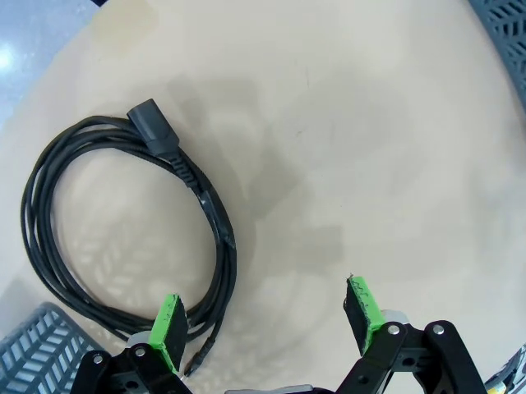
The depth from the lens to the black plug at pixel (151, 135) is 15.2 centimetres.
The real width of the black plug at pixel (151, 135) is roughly 1.7 centimetres.
